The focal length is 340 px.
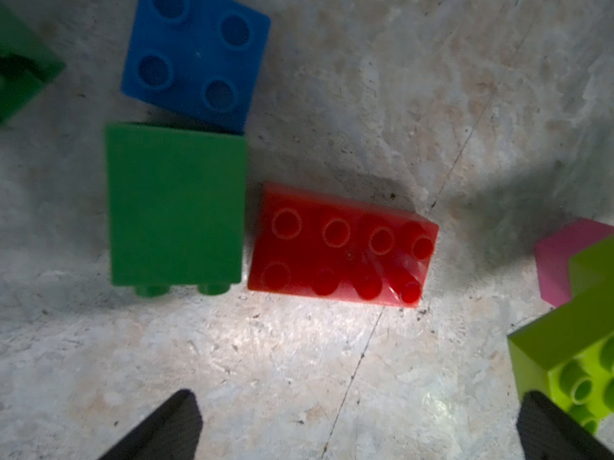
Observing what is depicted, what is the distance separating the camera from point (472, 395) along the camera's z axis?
0.550ft

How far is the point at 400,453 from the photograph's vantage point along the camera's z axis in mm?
169

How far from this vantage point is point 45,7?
0.336 ft

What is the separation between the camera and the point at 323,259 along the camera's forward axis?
11.4 cm

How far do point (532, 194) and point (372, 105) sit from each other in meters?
0.087

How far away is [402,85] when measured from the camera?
12.1cm

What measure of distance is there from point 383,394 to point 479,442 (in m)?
0.071

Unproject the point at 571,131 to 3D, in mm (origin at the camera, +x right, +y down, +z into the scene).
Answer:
(121, -42, 136)

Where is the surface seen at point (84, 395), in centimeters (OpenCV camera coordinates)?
(-7.6, 5.4, 13.6)

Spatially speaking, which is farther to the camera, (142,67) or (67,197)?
(67,197)

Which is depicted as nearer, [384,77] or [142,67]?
[142,67]

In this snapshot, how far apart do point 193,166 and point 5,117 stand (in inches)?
2.24

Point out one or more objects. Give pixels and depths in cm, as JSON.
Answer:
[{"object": "tipped green brick", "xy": [177, 205], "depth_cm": 9.3}, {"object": "square blue brick", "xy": [195, 47], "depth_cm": 9.3}, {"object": "loose red brick", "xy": [341, 246], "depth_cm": 11.3}]

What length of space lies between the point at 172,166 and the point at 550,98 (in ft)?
0.491

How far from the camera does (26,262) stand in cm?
12.1

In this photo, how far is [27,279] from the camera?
0.122m

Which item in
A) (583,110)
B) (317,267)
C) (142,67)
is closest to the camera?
(142,67)

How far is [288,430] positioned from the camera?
154 millimetres
